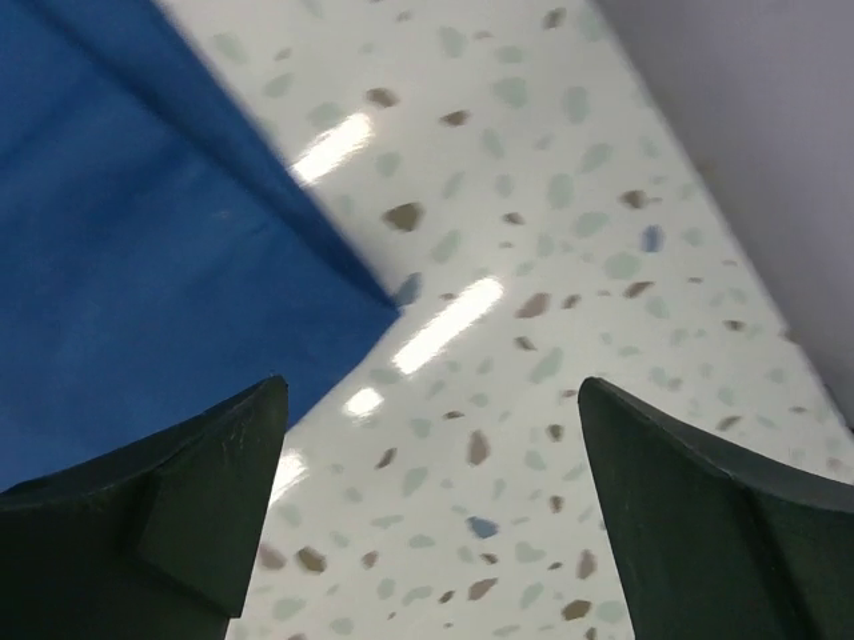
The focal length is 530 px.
(1) How far should you strafe to line up with the cloth seen at <148, 227>? Use a full sentence.
Solution: The off-center distance of the cloth seen at <148, 227> from the gripper centerline is 13.2 cm left.
(2) Project the fingertip-to-cloth seen at <148, 227> vector onto the approach axis: how long is it? Use a full sentence.
Solution: Along the gripper's pointing direction, the cloth seen at <148, 227> lies ahead of the fingertips by 10.8 cm.
